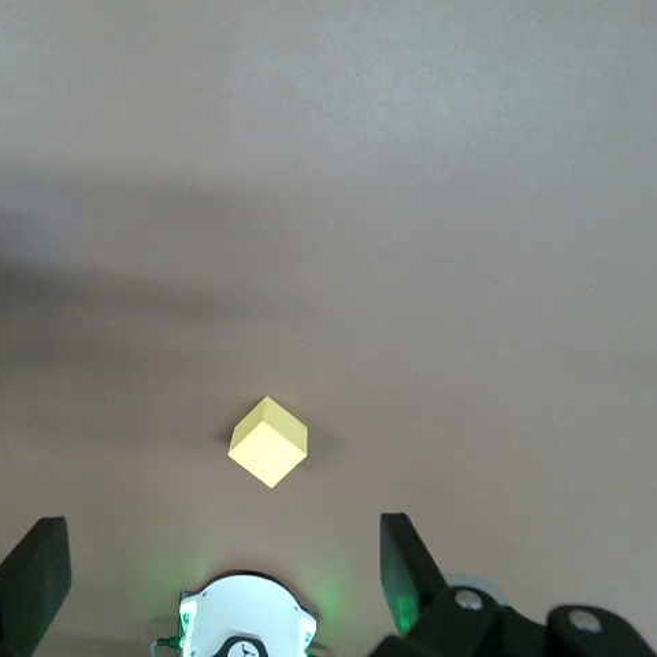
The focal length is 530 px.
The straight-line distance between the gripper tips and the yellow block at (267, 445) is 411 millimeters.
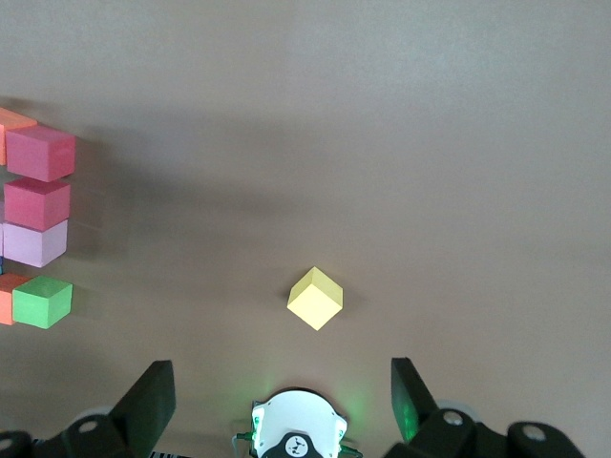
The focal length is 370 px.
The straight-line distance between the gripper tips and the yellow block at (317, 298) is 405 millimeters.
